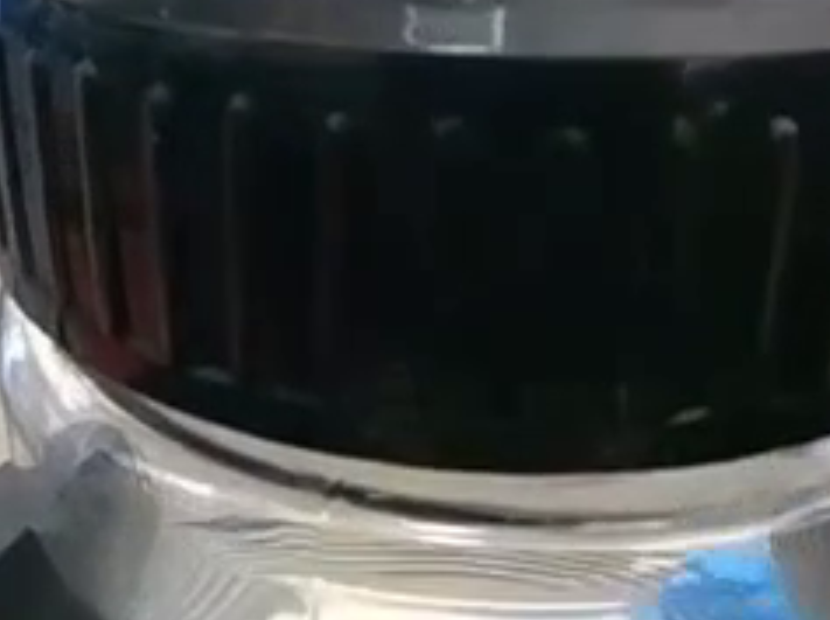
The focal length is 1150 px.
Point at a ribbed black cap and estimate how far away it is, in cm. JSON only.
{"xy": [485, 264], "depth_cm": 6.0}
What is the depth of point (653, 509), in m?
0.068
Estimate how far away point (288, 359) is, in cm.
6.5
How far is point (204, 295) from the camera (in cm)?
6.5
